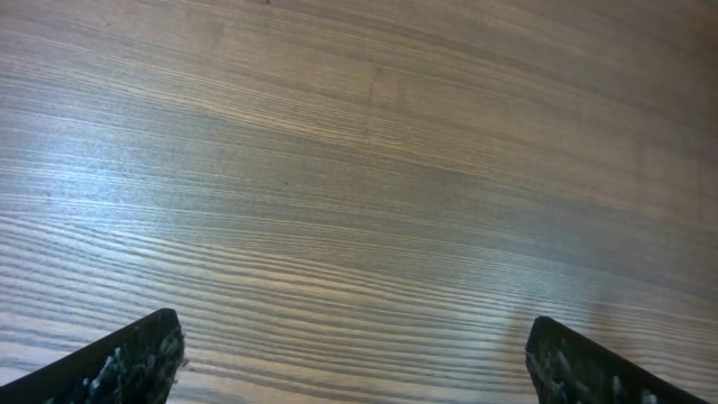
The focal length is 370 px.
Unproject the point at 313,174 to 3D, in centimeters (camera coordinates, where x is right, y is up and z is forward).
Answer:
(-4.6, 2.8, 35.9)

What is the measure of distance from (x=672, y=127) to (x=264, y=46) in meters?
0.562

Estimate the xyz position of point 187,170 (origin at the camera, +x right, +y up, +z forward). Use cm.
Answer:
(-15.6, 3.0, 32.9)

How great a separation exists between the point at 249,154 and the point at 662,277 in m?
0.512

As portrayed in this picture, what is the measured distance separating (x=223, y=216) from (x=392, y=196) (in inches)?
6.46

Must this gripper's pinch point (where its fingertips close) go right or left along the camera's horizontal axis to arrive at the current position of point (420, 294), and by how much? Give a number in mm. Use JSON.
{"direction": "right", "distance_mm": 61}

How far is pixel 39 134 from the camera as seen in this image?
30.4 centimetres

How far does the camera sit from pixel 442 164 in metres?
0.399

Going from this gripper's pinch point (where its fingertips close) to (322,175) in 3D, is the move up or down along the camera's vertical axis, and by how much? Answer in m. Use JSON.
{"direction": "up", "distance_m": 0.061}

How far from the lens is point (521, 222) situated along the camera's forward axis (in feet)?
1.346

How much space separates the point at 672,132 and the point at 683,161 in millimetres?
42

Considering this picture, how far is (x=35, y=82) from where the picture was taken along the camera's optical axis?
31.2 cm

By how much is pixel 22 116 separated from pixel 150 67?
0.109 meters

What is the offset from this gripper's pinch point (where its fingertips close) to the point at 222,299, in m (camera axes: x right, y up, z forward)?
(-0.118, -0.050, 0.219)

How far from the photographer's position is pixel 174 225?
316 mm

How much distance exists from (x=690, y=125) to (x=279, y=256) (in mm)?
606

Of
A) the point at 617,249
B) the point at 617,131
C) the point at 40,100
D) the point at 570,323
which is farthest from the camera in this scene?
the point at 617,131

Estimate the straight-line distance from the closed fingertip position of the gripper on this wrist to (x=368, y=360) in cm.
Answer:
26.6

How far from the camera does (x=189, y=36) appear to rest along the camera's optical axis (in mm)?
356

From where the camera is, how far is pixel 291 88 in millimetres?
372

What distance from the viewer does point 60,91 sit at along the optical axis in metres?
0.315

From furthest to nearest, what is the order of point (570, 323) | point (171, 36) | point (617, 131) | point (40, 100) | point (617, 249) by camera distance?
point (617, 131) > point (617, 249) > point (570, 323) > point (171, 36) > point (40, 100)

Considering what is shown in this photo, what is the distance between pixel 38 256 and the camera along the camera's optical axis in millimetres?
286

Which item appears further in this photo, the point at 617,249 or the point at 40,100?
the point at 617,249

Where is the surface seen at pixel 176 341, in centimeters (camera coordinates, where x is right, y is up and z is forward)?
(-4.7, -3.6, 9.3)

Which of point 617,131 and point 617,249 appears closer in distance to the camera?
point 617,249

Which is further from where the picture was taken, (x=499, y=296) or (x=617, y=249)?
(x=617, y=249)
